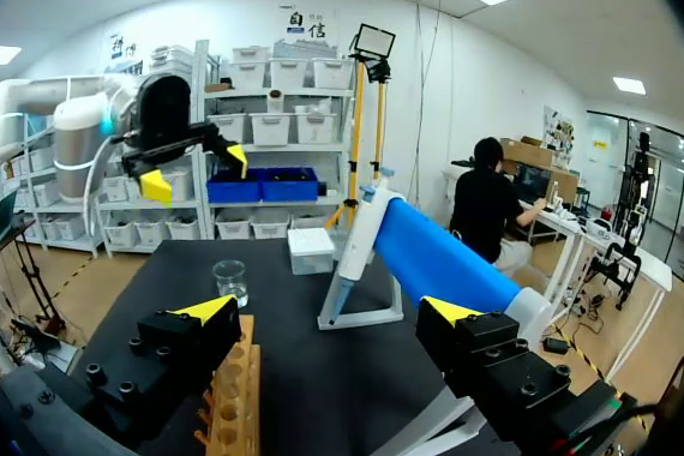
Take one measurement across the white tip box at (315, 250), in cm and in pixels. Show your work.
Real size ~ 10.8 cm
Edges: (289, 253), (335, 248)
Size in the image = sqrt((335 - 289)**2 + (253 - 248)**2) = 46 px
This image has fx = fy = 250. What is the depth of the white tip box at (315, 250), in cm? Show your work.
Depth = focal length * real size / size in the image = 250 * 10.8 / 46 = 58.7 cm
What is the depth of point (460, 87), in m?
2.37
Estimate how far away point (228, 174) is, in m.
2.14
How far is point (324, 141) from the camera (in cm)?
183.3
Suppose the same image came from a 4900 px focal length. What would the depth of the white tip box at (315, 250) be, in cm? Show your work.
Depth = focal length * real size / size in the image = 4900 * 10.8 / 46 = 1150.4 cm
